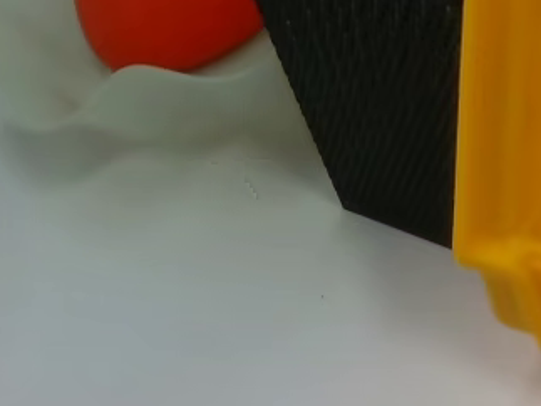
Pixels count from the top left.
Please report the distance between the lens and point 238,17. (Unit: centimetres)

39.7 cm

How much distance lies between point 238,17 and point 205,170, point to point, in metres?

0.066 m

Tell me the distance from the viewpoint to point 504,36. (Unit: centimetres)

21.5 cm

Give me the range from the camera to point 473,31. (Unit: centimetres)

21.4 cm

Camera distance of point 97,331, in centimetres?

33.7 cm

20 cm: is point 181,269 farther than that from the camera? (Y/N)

Y

